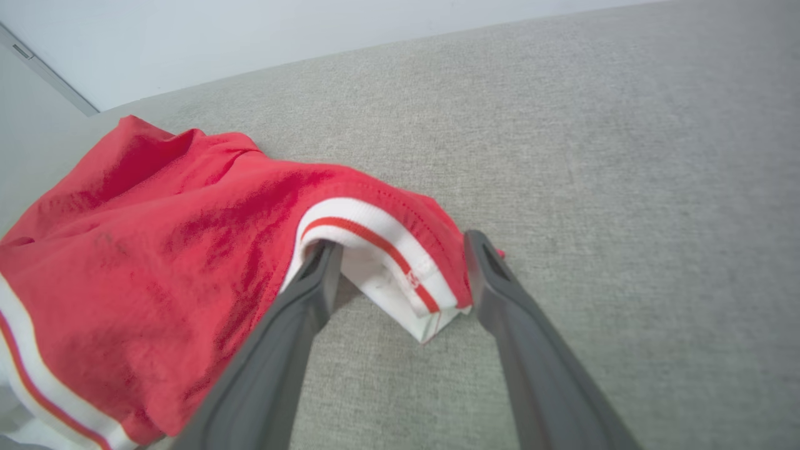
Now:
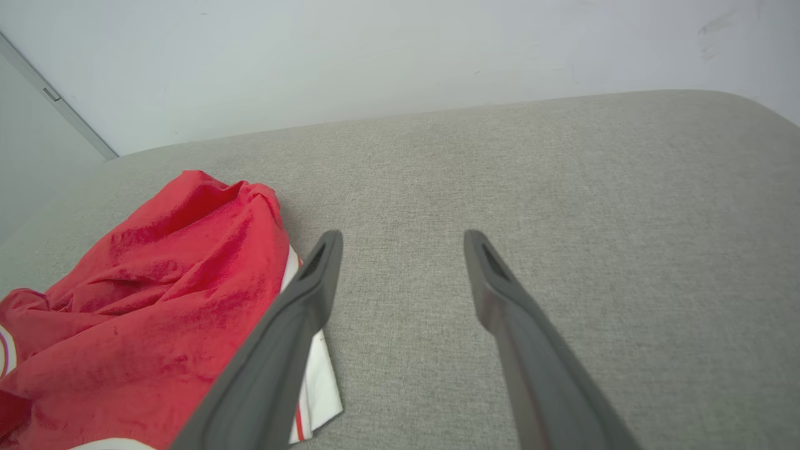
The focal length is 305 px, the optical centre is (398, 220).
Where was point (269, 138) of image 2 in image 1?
[241, 79]
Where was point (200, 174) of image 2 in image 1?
[134, 120]
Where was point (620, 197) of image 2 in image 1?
[729, 130]
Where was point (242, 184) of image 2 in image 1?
[195, 133]
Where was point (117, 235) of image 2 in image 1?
[45, 203]
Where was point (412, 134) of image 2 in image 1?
[414, 58]
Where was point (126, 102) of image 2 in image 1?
[101, 54]
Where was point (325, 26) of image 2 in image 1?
out of view
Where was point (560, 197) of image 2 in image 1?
[634, 132]
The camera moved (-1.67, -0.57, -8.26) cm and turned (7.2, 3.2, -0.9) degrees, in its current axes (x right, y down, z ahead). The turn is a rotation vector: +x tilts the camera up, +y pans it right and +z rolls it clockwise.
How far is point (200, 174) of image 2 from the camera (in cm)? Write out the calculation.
In image 1: (134, 120)
Lens distortion: too large to triangulate
Depth: about 31.4 cm
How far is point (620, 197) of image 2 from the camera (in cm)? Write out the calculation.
In image 1: (729, 130)
Lens distortion: too large to triangulate
Depth: about 24.9 cm
